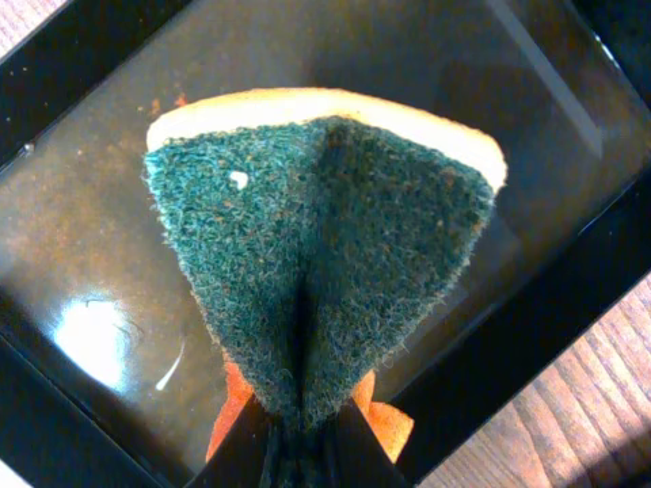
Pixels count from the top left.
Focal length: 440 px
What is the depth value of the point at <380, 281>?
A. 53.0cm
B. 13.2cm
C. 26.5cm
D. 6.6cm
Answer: D
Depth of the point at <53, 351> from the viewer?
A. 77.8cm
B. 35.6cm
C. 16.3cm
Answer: C
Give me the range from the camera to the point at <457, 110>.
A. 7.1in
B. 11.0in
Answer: A
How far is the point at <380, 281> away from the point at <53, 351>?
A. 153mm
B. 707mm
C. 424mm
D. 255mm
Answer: A
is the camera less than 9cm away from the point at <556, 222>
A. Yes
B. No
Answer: B
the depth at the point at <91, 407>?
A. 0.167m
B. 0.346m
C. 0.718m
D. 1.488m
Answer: A
